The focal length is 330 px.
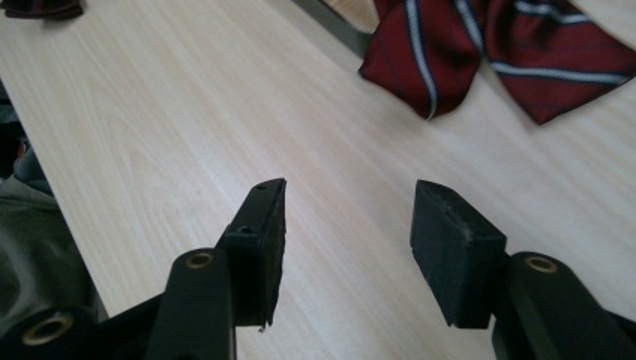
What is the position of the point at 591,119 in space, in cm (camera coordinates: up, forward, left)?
(3.1, 16.5, -14.0)

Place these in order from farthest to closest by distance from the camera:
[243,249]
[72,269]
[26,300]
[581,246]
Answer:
1. [72,269]
2. [26,300]
3. [581,246]
4. [243,249]

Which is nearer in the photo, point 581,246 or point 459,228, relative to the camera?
point 459,228

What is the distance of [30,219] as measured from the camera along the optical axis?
30.0 cm

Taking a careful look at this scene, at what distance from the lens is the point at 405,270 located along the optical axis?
0.562 ft

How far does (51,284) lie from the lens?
0.276 metres

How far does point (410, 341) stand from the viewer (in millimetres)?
163

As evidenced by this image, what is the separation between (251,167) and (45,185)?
253 mm

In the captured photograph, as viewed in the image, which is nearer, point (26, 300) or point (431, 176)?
point (431, 176)

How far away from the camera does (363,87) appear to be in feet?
0.661

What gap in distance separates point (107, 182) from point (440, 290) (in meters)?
0.240

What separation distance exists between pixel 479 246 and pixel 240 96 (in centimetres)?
19.1

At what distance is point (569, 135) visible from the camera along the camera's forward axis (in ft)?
0.546

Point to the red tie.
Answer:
(480, 45)

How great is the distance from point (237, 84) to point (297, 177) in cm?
8.2

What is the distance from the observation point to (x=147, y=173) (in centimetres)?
22.7

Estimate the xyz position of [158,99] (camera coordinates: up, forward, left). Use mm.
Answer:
(59, 240, 118)

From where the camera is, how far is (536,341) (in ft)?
0.170
